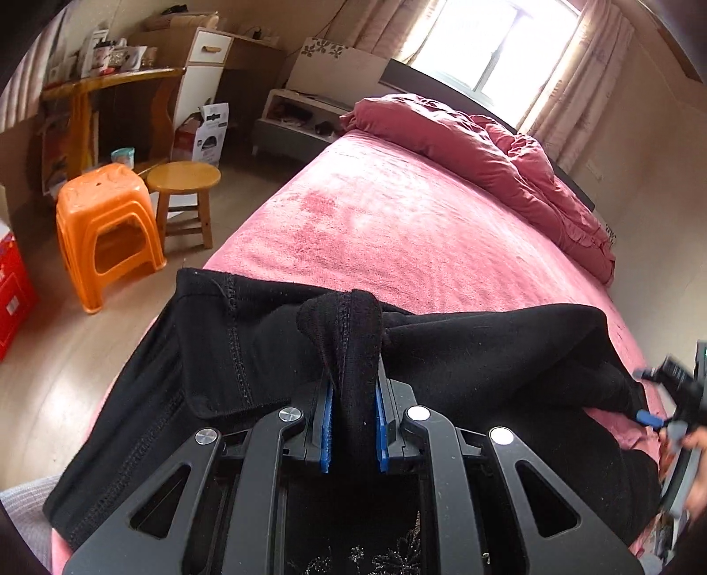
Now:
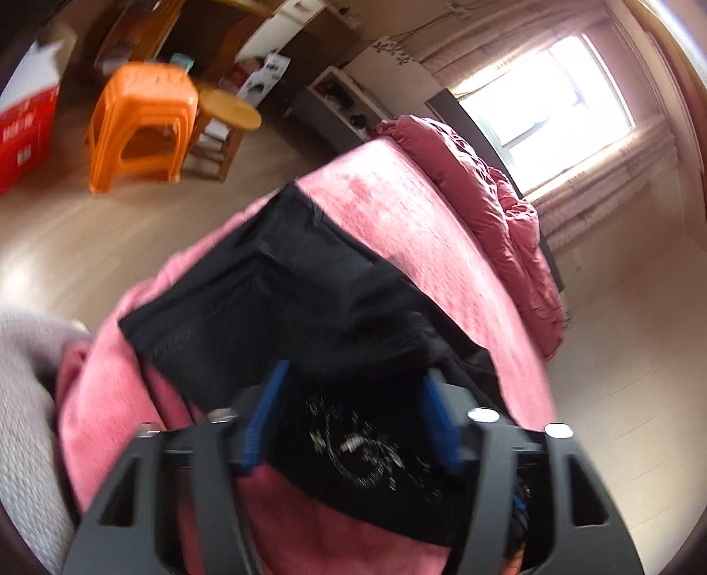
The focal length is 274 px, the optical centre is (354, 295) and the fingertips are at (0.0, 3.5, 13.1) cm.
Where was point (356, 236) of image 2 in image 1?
[314, 273]
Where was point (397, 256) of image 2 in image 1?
[389, 268]
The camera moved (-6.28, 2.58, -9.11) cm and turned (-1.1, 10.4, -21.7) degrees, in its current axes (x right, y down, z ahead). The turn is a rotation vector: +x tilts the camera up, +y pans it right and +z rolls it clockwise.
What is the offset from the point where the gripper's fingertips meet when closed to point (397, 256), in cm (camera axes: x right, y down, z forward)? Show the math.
In image 1: (389, 268)
Lens distortion: small
Without the rotation = (389, 268) rotated by (1.1, -10.4, 21.7) degrees = (349, 269)
Shift in x = 349 - 397 = -48 px
Pixels from centre = 349 - 354 = -5 px
Depth = (focal length * move right - pixels from centre * move ahead) / shift = (274 * (-6.28) - (-5) * (-9.11)) / (-48) = (-1720.72 - 45.55) / (-48) = -1766.27 / (-48) = 36.8 cm
Right of the camera = (x - centre x) * depth / focal length = (397 - 354) * 36.8 / 274 = 5.8 cm
Down from the camera = (y - centre y) * depth / focal length = (256 - 295) * 36.8 / 274 = -5.2 cm
From the fingertips = (right, down, depth) - fingertips = (5.8, -5.2, 36.8) - (0.0, 3.5, 13.1) = (5.8, -8.7, 23.7) cm
Between the fingers? no
